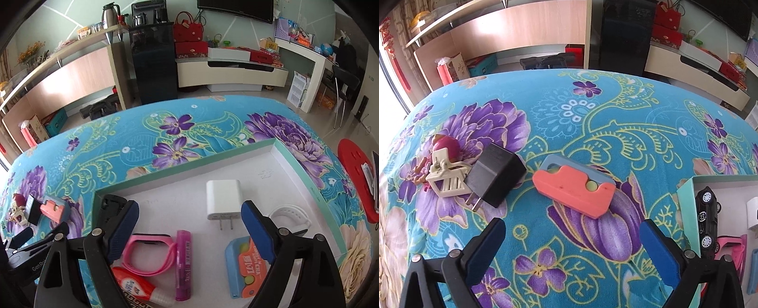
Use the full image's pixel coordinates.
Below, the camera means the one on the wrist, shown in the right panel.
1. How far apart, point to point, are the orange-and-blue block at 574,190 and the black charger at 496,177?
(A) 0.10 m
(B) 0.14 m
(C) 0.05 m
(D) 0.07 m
(D)
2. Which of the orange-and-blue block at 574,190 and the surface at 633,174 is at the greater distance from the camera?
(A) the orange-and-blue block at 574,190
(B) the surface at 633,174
(B)
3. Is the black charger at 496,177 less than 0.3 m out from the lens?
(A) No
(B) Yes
(B)
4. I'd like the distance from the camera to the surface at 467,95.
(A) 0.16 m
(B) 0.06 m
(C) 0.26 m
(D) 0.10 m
(C)
